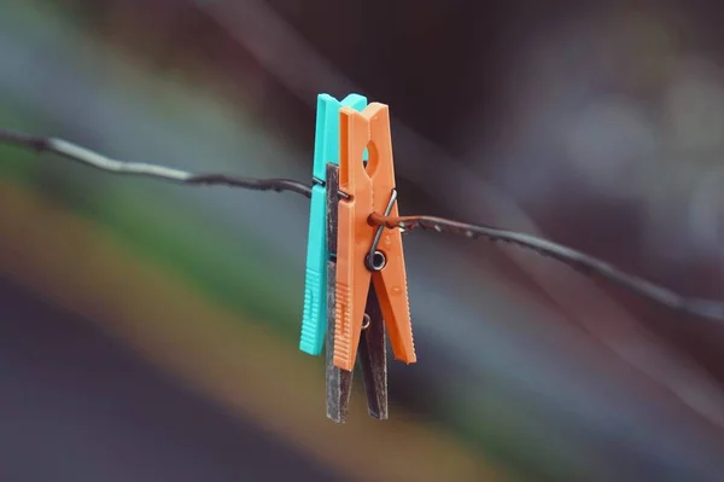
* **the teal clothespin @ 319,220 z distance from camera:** 33.2 cm.
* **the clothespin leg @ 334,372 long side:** 7.3 cm.
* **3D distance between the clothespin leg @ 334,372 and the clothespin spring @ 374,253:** 3.8 cm.
